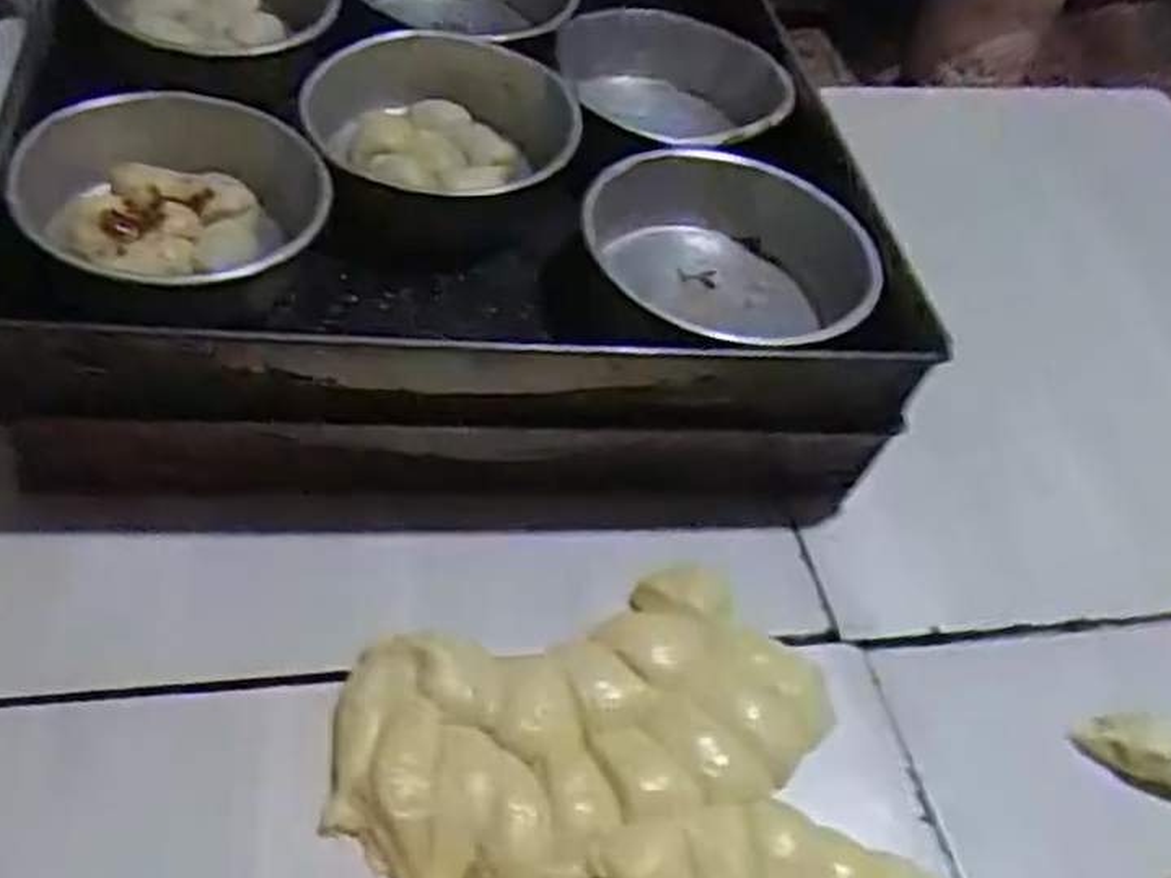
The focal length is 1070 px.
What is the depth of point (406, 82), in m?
0.61
